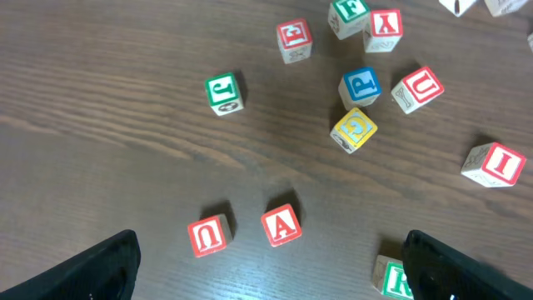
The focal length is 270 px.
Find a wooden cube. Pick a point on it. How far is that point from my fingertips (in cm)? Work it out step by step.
Where the fingertips would meet: at (265, 246), depth ≈ 9.5 cm
Wooden cube: at (295, 40), depth ≈ 27.4 cm
Forward = object depth - fingertip depth = 27.4 - 9.5 = 17.9 cm
Right of the fingertips ≈ 2.8 cm
Down from the fingertips ≈ -14.5 cm
Distance = √(forward² + right² + down²) = √(17.9² + 2.8² + (-14.5)²) = 23.2 cm
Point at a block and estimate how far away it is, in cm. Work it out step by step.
Pixel: (493, 166)
Opposite edges: (483, 185), (503, 146)
Span in pixels = √((503 - 483)² + (185 - 146)²) = 44 px
True span ≈ 4.0 cm
Distance = focal length × true span / span in pixels = 270 × 4.0 / 44 = 24.5 cm
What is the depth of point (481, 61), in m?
0.286
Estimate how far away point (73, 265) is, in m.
0.069
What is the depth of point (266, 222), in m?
0.245
